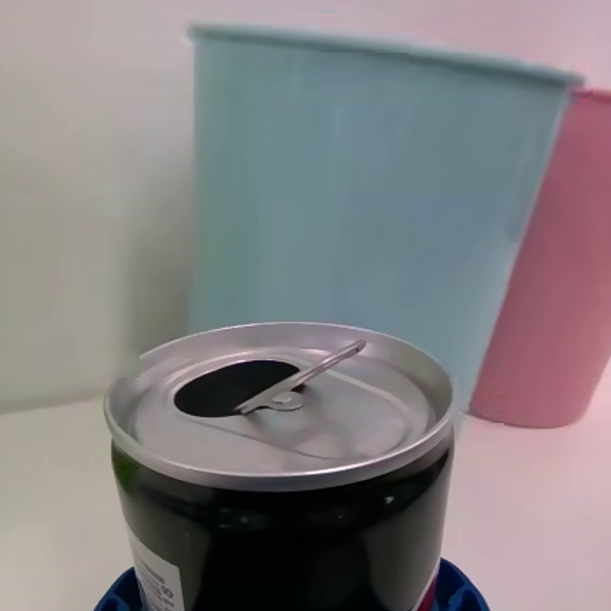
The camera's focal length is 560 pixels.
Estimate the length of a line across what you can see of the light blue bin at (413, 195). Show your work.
Real span ≈ 13.7 cm
Edge pixels: (196, 155), (520, 238)
Span in the image = sqrt((520 - 196)^2 + (238 - 155)^2) = 334 px
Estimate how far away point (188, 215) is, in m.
0.36
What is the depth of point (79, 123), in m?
0.30
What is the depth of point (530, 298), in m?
0.37
